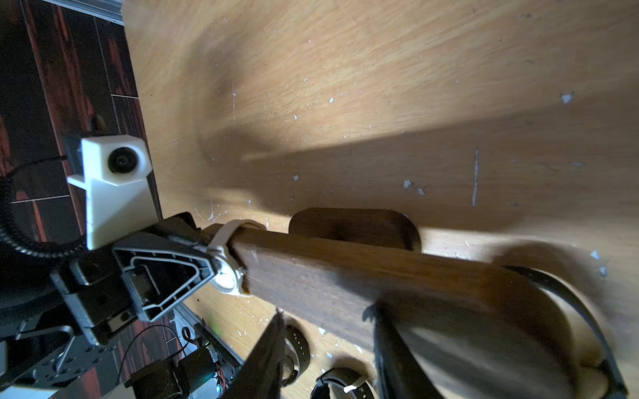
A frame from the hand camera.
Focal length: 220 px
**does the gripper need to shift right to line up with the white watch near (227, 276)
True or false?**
False

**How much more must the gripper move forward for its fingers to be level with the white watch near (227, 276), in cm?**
Approximately 5.6 cm

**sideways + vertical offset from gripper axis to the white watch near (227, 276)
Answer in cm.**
Left: 7.0 cm and down: 3.0 cm

